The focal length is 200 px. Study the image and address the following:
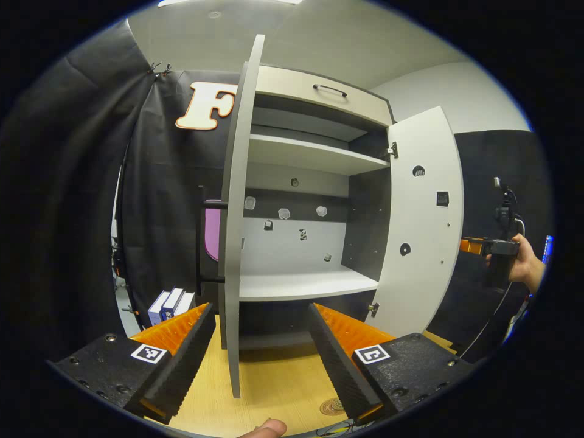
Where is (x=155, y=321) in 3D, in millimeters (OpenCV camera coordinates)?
(-387, 349, 391)

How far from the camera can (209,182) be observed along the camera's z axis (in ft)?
2.241

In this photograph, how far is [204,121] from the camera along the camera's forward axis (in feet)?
2.082

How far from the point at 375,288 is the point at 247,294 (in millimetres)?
405

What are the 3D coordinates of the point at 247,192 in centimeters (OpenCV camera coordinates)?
(-16.2, -11.1, 69.1)

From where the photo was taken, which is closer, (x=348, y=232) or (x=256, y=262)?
(x=256, y=262)

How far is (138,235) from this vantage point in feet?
1.886

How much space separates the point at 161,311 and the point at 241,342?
0.259 metres

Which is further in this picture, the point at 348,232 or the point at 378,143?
the point at 348,232

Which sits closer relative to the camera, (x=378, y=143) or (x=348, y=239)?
(x=378, y=143)

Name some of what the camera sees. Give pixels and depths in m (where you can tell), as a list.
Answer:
- round brown coaster (331, 406)
- cabinet (321, 97): 0.468 m

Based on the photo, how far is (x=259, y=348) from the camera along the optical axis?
45.0 cm

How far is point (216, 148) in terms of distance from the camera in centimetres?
67.4

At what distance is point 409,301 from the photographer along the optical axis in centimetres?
41.6

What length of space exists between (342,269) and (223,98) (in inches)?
37.57

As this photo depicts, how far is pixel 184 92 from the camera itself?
58.1cm

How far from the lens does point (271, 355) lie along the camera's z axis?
21.51 inches

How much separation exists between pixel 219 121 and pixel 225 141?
0.111 meters
